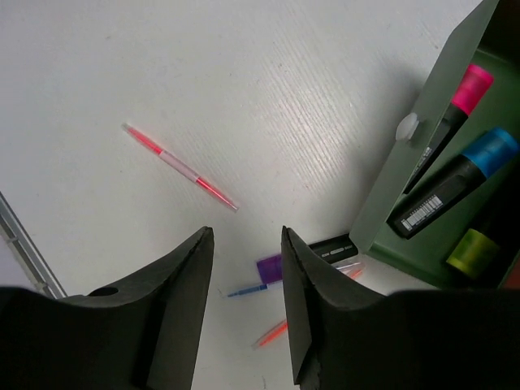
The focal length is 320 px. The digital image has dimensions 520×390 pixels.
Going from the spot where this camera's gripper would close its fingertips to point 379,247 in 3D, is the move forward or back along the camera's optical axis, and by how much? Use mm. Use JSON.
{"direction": "forward", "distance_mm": 110}

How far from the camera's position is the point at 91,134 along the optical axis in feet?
1.148

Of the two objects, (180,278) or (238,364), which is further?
(238,364)

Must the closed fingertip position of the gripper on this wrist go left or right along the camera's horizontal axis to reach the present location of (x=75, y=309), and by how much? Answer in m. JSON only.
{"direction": "left", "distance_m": 0.018}

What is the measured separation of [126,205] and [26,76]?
7.19 inches

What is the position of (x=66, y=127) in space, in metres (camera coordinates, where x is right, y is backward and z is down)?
(-0.216, -0.351, -0.080)

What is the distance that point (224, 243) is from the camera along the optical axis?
0.348 metres

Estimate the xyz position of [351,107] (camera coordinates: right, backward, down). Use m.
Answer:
(0.096, -0.330, -0.097)

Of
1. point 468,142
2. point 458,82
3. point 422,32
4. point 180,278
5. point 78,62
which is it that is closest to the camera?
point 180,278

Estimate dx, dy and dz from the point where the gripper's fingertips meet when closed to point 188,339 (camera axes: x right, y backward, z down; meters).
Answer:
(-0.016, 0.049, 0.027)

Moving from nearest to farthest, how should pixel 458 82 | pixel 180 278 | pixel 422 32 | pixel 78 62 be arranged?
pixel 180 278
pixel 458 82
pixel 422 32
pixel 78 62

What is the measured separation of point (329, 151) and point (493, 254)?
0.169 meters

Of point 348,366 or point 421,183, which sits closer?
point 348,366

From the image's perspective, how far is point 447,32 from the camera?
318mm

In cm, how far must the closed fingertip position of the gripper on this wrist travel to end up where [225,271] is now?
21.2

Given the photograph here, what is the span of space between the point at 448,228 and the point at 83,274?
14.76 inches

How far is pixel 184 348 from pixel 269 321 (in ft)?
0.892

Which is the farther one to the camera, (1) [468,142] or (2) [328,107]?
(2) [328,107]

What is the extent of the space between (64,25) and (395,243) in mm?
404

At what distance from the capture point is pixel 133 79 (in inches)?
13.49

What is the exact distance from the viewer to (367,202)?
9.83 inches

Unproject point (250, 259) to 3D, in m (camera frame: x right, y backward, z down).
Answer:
(-0.010, -0.348, 0.064)

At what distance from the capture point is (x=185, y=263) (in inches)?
3.90

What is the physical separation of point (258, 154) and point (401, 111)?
15.5cm

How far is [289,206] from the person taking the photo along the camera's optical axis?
341 mm

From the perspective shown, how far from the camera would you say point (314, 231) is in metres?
0.341

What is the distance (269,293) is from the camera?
0.349 metres
